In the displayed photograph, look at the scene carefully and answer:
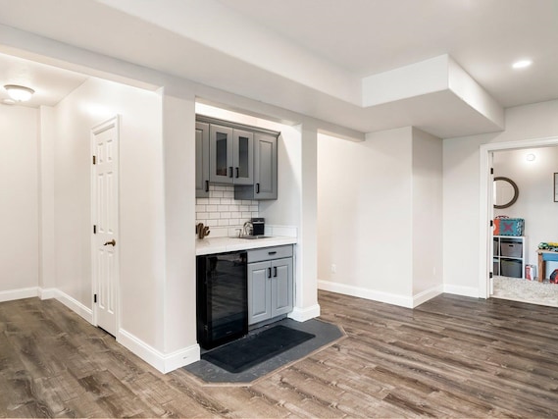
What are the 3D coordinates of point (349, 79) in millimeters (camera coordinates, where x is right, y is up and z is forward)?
(706, 1293, 3542)

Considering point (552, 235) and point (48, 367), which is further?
point (552, 235)

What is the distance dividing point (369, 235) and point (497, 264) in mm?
3401

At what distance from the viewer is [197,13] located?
226 centimetres

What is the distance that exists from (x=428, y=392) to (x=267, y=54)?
9.01 ft

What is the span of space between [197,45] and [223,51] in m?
0.18

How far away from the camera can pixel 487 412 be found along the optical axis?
2.27m

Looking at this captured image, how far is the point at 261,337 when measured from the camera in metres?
3.57

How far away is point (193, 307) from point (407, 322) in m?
2.45

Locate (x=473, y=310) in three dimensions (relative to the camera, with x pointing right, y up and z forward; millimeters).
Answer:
(2462, -1280, 4483)

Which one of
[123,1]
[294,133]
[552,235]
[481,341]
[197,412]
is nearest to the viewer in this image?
[123,1]

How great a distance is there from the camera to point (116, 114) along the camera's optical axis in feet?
11.4

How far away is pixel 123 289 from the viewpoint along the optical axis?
3394mm

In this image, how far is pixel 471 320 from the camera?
4.10m

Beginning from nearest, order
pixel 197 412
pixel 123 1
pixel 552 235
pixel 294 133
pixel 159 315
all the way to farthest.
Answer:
pixel 123 1 → pixel 197 412 → pixel 159 315 → pixel 294 133 → pixel 552 235

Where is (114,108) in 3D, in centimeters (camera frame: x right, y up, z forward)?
(-162, 99, 350)

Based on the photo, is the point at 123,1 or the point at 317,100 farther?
the point at 317,100

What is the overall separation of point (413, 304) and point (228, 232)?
2.55 m

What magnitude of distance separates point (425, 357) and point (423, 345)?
29 cm

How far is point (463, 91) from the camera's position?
138 inches

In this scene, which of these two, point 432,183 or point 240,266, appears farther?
point 432,183

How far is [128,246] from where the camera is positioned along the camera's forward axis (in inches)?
129

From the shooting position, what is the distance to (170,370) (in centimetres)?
282
